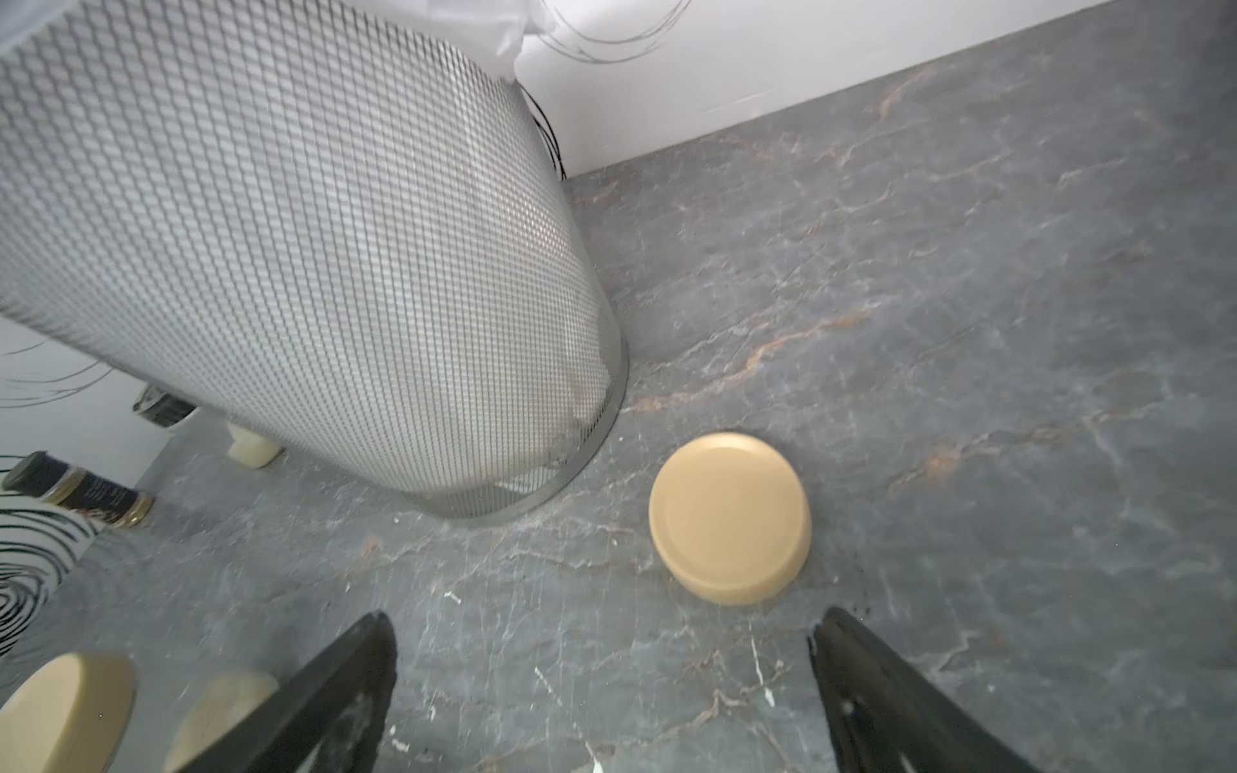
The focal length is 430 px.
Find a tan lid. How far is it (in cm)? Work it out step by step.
Location: (728, 503)
Edges: (649, 518), (809, 518)
Size in the image = 809 - 649 = 160 px
Real size ≈ 8.1 cm
Depth = focal length · real size / size in the image = 430 · 8.1 / 160 = 21.8 cm
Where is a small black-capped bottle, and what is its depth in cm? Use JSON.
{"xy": [92, 489], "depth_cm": 47.1}
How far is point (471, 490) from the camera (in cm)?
27.0
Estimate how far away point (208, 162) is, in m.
0.122
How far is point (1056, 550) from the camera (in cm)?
18.1
